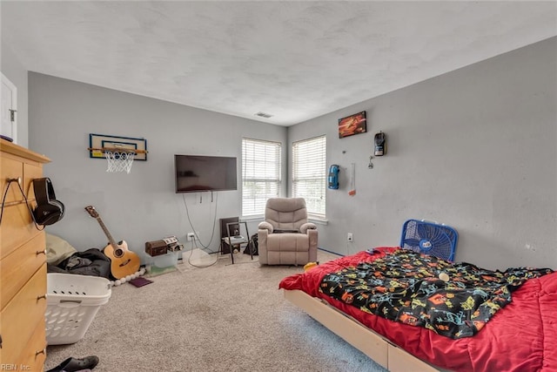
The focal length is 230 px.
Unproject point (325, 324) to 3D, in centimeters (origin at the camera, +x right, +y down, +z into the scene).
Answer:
(36, 106, 176)

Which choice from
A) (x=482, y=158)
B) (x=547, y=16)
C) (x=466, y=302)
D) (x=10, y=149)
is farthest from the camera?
(x=482, y=158)

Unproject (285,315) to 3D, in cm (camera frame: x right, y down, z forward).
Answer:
(7, 122, 216)

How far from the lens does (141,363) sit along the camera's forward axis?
1.59m

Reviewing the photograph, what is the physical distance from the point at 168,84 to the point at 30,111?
153 centimetres

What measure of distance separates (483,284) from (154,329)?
106 inches

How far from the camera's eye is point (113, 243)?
9.66ft

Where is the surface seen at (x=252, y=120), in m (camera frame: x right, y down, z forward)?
(-0.50, -1.28, 4.52)

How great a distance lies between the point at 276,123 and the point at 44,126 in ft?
11.4

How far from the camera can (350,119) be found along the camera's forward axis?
3.69 metres

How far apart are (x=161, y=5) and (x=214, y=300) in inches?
103

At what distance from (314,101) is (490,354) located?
10.7 feet

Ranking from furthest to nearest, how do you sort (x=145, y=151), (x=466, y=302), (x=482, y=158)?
(x=145, y=151) → (x=482, y=158) → (x=466, y=302)

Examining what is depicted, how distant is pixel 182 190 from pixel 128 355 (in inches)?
89.2

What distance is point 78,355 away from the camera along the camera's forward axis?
65.8 inches

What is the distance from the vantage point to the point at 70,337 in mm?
1761

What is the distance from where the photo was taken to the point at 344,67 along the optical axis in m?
2.52

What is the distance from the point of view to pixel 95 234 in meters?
3.03

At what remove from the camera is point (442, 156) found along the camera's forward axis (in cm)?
272

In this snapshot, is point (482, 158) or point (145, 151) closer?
point (482, 158)

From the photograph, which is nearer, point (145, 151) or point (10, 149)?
point (10, 149)

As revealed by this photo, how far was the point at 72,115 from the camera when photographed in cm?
289
